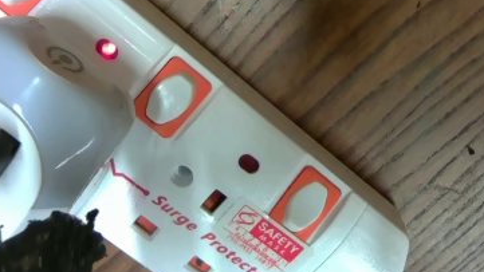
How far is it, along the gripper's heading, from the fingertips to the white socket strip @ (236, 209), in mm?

38 mm.

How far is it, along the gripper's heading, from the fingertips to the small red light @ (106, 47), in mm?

50 mm.

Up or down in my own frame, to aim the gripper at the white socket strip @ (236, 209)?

Down.

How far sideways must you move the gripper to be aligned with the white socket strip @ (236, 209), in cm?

Left by 2.1 cm.

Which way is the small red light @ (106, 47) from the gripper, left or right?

Left.

